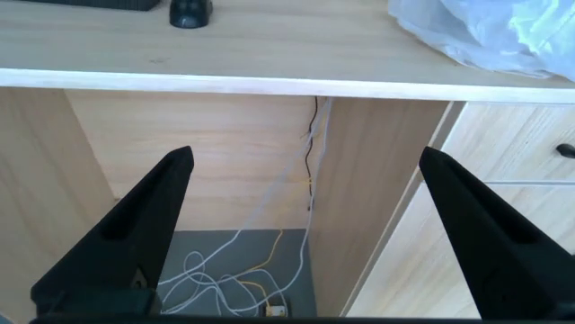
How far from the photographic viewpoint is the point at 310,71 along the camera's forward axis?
30.6 cm

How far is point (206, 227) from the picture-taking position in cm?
124.4

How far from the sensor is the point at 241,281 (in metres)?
1.120

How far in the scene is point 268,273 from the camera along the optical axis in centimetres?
114.5

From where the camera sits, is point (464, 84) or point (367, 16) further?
point (367, 16)

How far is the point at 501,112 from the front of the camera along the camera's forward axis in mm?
339

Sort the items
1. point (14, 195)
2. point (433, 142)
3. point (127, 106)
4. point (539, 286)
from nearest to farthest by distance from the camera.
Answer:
point (539, 286) → point (433, 142) → point (14, 195) → point (127, 106)

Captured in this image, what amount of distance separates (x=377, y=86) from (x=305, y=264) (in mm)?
1003

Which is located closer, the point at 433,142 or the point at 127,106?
the point at 433,142

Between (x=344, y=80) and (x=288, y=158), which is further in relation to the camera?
(x=288, y=158)

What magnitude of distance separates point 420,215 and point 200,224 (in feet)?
3.172

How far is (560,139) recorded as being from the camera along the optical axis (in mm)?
376

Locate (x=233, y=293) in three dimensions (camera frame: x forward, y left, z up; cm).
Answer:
(109.1, 20.3, -47.3)

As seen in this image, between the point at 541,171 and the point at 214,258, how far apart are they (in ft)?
3.473

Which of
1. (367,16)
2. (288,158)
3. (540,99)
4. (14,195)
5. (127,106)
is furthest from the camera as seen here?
(288,158)

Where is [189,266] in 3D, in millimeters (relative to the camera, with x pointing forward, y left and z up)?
(1153, 385, -395)

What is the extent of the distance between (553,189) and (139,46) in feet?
1.984

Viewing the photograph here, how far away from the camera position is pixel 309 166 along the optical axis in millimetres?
1025

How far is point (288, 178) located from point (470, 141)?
74.8 centimetres

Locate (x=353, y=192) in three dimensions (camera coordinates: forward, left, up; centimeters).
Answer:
(70.0, -15.3, -6.3)

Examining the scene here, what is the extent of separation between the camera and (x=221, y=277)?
1.128 metres

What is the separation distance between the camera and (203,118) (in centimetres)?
87.9

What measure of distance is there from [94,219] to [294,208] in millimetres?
689
